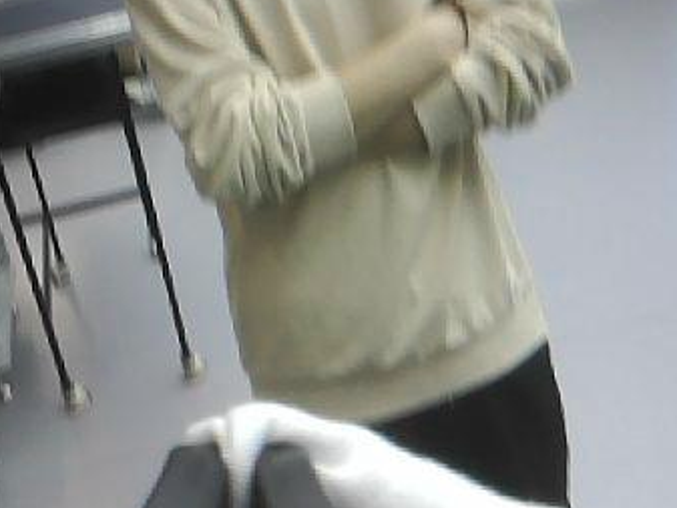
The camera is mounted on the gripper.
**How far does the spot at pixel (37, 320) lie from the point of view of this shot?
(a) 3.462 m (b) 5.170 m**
a

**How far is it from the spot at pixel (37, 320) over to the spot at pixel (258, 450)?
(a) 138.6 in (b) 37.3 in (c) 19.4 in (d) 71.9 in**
a

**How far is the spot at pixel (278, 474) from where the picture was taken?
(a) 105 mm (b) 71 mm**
a

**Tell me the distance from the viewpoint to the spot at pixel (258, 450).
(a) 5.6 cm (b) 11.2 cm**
b

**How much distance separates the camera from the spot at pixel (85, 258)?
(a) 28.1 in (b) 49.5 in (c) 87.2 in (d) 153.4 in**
d

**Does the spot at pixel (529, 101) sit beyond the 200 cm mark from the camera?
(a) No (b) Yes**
a

